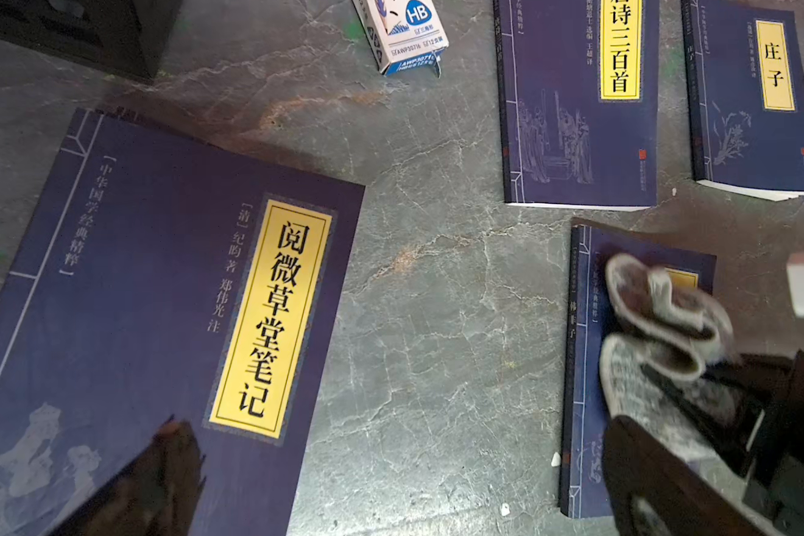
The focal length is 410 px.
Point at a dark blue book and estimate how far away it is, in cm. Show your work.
Location: (753, 139)
Endpoints: (745, 5), (758, 196)
Span in the image = √((758 - 745)² + (196 - 5)²) = 191 px
Real span ≈ 19.0 cm
Depth = focal length · real span / span in the image = 410 · 19.0 / 191 = 40.8 cm
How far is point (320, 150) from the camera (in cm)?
24.6
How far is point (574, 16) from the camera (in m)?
0.324
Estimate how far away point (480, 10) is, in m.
0.312
